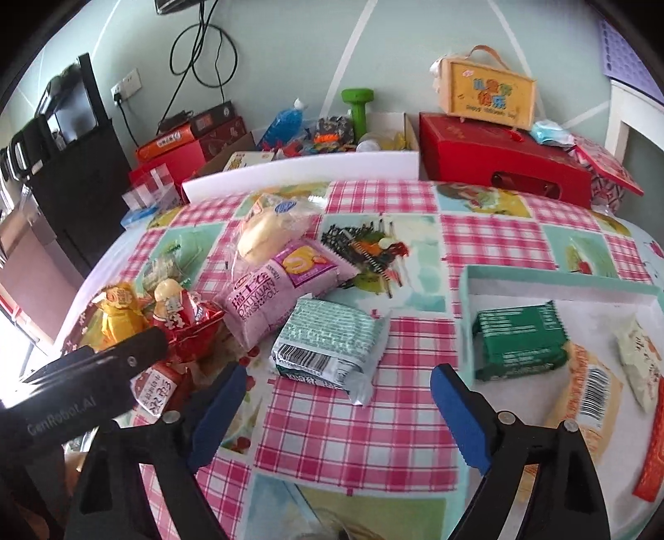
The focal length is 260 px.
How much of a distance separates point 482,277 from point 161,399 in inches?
10.06

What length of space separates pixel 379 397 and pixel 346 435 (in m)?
0.032

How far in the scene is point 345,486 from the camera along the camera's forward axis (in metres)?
0.118

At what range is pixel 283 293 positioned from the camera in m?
0.183

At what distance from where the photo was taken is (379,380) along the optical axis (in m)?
0.160

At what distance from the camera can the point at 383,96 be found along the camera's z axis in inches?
18.26

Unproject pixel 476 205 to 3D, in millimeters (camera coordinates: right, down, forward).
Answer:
(159, -100, 247)

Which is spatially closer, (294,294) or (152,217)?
(294,294)

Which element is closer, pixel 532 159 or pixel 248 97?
pixel 532 159

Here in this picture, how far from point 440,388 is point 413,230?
177mm

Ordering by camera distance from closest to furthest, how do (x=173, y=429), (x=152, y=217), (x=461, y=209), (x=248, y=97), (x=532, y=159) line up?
1. (x=173, y=429)
2. (x=461, y=209)
3. (x=532, y=159)
4. (x=152, y=217)
5. (x=248, y=97)

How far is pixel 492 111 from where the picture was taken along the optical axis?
1.156ft

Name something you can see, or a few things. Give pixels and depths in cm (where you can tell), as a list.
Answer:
- white foam board (299, 170): 33.9 cm
- green dumbbell (356, 104): 45.4 cm
- dark green packet (518, 340): 12.8 cm
- black cabinet (79, 165)
- blue bottle (282, 121): 47.9 cm
- teal box (469, 290)

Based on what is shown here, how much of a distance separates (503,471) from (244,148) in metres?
0.725

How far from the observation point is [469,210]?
0.801 ft

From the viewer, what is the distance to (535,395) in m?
0.124

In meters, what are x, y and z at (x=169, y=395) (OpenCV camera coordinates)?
(-0.117, 0.071, 0.141)

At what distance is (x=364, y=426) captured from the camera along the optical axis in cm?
14.1
